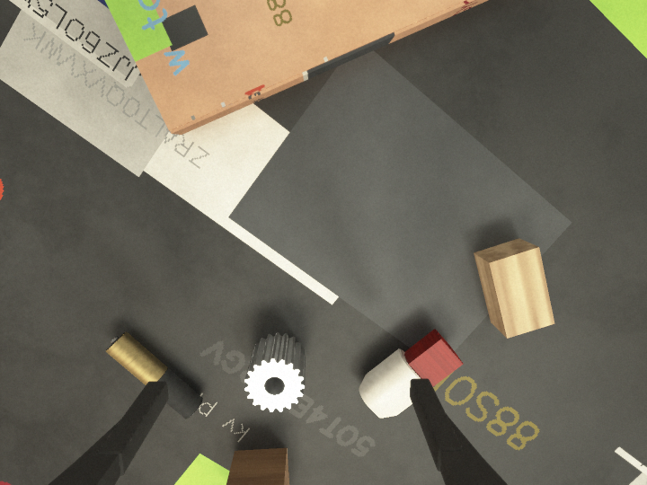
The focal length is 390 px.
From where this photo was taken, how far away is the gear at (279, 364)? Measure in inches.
Roughly 5.9 inches from the viewpoint.
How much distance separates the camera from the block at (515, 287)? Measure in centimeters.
Looks like 15.2 centimeters.
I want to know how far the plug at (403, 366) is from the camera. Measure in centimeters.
Its depth is about 15.9 centimeters.
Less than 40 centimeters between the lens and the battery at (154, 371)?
yes
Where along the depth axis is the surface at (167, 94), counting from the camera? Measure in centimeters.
The surface at (167, 94) sits about 13.4 centimeters away.
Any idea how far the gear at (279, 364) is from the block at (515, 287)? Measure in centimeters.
approx 9.5 centimeters
